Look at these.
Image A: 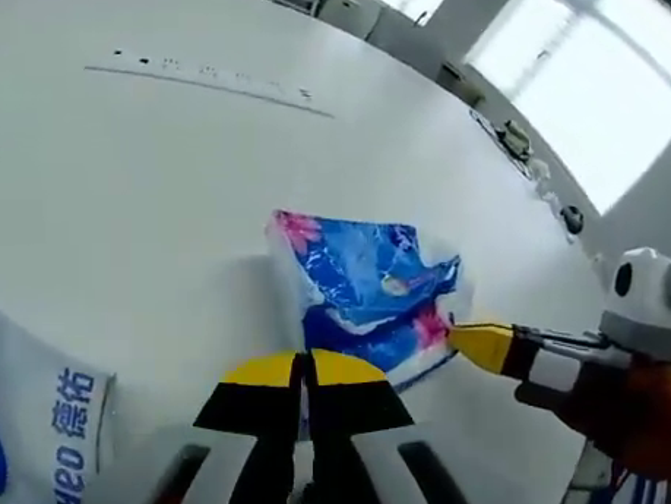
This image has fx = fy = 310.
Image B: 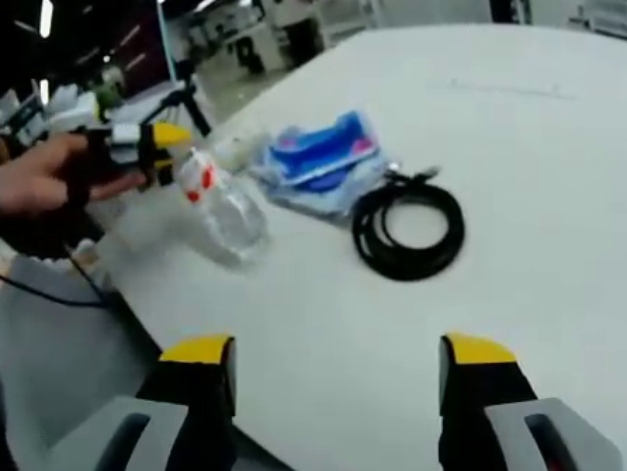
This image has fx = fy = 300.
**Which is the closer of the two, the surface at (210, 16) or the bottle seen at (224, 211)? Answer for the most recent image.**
The bottle seen at (224, 211)

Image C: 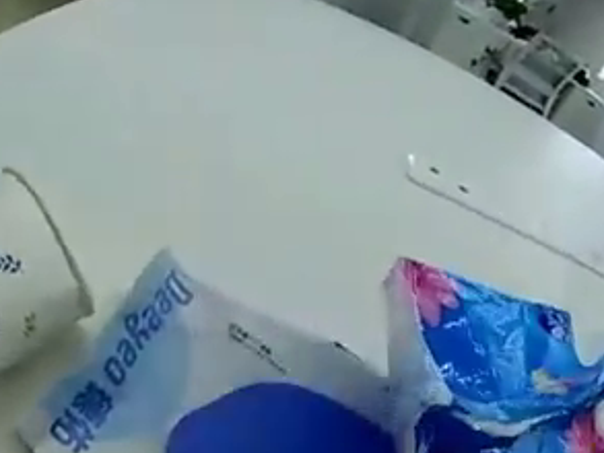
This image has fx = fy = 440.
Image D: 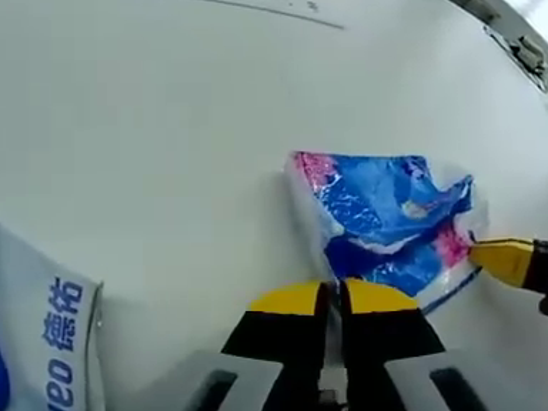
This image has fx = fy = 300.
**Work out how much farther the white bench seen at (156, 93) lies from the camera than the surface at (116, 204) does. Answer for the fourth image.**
3.7 centimeters

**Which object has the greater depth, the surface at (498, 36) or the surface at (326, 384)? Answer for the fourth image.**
The surface at (498, 36)

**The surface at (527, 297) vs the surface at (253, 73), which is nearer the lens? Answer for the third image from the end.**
The surface at (527, 297)

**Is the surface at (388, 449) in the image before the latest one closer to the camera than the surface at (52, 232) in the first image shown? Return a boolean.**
False

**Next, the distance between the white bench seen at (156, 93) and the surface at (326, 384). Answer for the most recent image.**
18.7 centimeters

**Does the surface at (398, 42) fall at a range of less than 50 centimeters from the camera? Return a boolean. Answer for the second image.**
False

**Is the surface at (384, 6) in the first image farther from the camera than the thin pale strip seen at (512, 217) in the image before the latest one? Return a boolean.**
True

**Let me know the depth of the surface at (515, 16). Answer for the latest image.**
137.0 centimeters

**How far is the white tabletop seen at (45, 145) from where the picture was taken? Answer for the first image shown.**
12.1 centimeters

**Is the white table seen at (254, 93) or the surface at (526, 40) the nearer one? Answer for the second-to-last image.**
The white table seen at (254, 93)

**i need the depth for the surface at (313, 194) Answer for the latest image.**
14.1 centimeters

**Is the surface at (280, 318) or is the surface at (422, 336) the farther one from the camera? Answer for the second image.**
The surface at (280, 318)

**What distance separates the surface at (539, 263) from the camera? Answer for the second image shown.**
19.5 centimeters

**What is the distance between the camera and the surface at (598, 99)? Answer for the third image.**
265.4 centimeters

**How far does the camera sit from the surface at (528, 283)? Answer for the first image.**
41.1 centimeters

